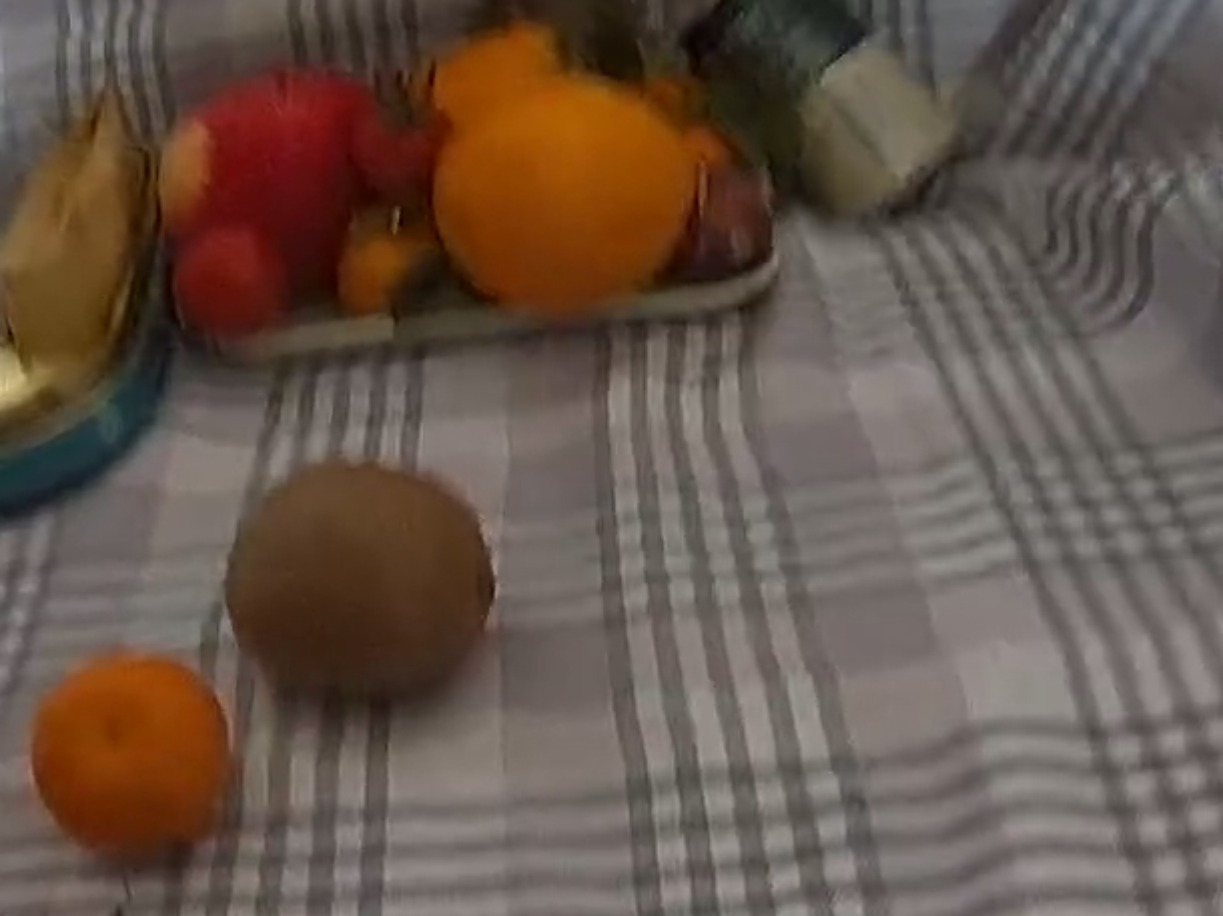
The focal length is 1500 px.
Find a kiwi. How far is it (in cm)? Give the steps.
Pixel: (357, 568)
Edges: (227, 570), (493, 592)
Apparent size = √((493 - 227)² + (592 - 570)²) = 267 px
Actual size ≈ 5.9 cm
Distance from the camera = focal length × actual size / apparent size = 1500 × 5.9 / 267 = 33.1 cm
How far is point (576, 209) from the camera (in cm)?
39.4
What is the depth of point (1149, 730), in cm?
30.2
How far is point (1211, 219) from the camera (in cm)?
34.5
